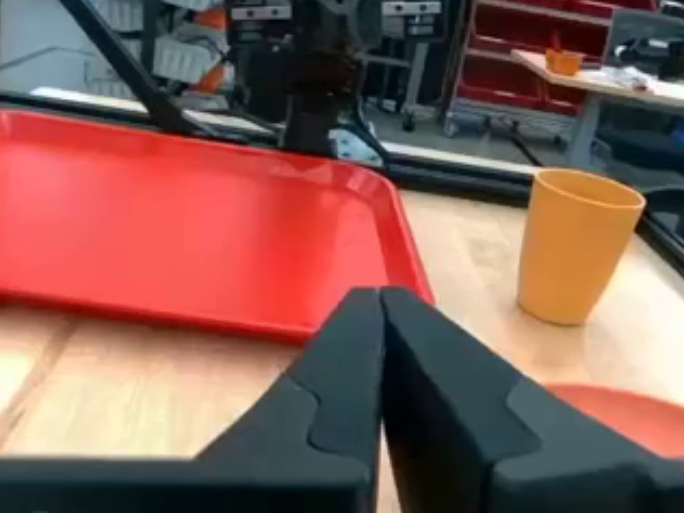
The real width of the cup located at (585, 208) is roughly 6 centimeters.
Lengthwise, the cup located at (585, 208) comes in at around 12 centimeters.
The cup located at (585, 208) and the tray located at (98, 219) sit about 36 centimeters from each other.
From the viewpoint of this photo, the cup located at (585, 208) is 48 centimeters away.
